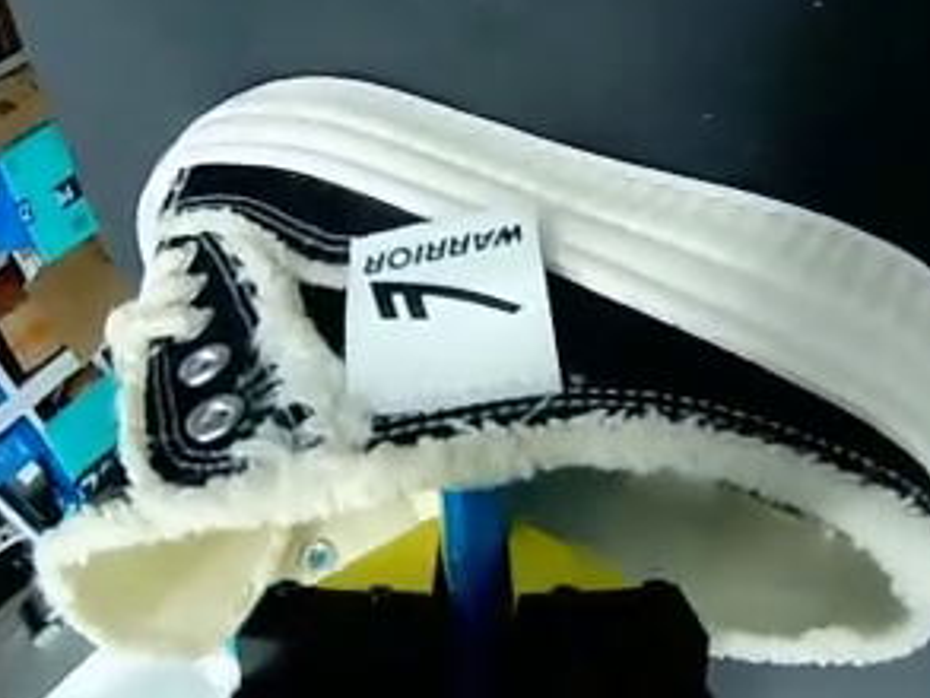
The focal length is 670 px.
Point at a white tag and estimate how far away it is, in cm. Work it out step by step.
Location: (452, 312)
Endpoints: (346, 330), (546, 298)
Size in pixels = sqrt((546 - 346)^2 + (330 - 298)^2) = 203 px
True size ≈ 3.2 cm
Distance = focal length * true size / size in pixels = 670 * 3.2 / 203 = 10.6 cm
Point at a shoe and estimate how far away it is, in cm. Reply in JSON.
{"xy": [760, 436], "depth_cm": 8.1}
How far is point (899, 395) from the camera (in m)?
0.079
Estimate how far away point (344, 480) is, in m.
0.090
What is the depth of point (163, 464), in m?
0.097
